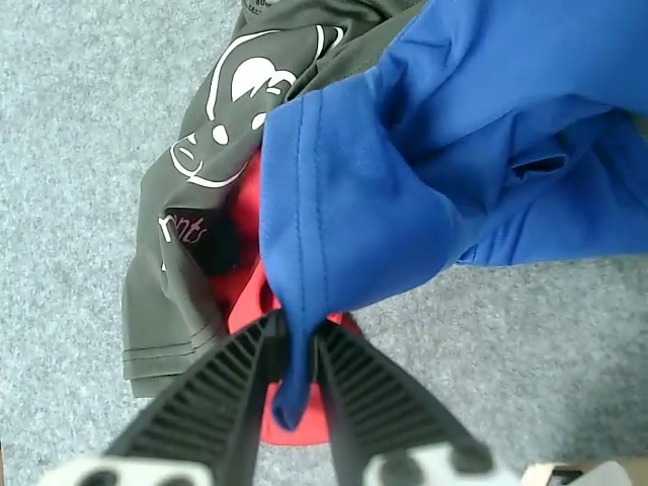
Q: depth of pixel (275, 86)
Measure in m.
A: approx. 0.245 meters
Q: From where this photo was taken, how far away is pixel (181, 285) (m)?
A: approx. 0.235 meters
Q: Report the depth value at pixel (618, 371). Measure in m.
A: approx. 0.221 meters
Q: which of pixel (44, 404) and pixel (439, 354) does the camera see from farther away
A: pixel (44, 404)
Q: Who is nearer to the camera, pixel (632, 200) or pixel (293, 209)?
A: pixel (293, 209)
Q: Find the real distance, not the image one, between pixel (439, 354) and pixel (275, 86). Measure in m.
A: approx. 0.172 meters
